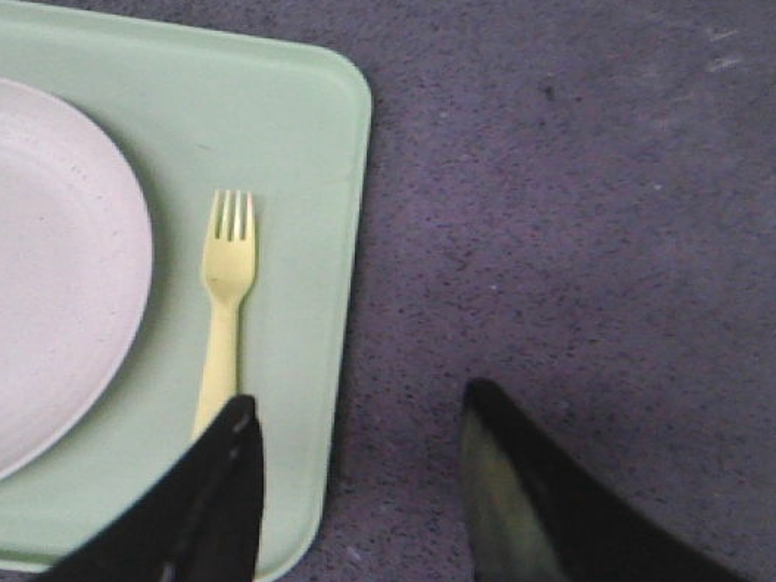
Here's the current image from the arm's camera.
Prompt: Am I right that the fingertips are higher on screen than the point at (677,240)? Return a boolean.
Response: False

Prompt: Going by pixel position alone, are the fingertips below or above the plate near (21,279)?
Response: Below

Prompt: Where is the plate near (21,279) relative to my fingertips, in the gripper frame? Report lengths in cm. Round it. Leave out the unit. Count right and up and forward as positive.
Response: -16, -6, 22

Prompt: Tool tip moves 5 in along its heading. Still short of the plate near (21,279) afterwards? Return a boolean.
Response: True

